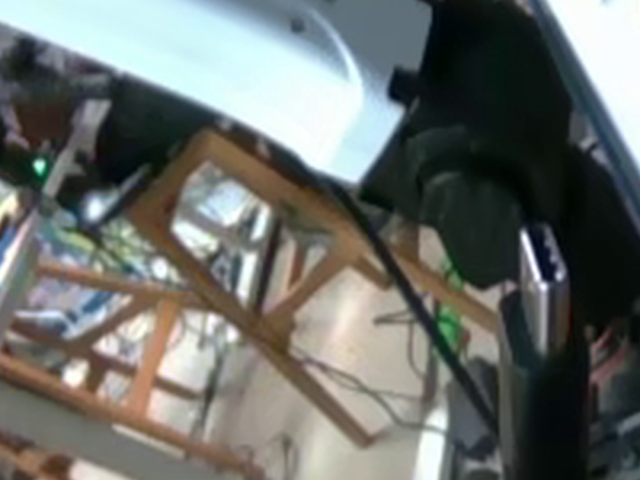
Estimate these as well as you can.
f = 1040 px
Query: Compute the depth of the spot at (328, 328) in camera coordinates. [inches]
Result: 95.9 inches
Query: does the camera sit more than 10 inches from the spot at (632, 427)
Result: yes
Query: dist the spot at (248, 254) to the spot at (420, 440) (inches)?
Result: 33.0 inches
Query: If I'm looking through this camera, how far away is the spot at (424, 206) (inches)?
Result: 14.6 inches
Query: What's the depth of the spot at (248, 254) in this frame (inches)?
Result: 102.8 inches
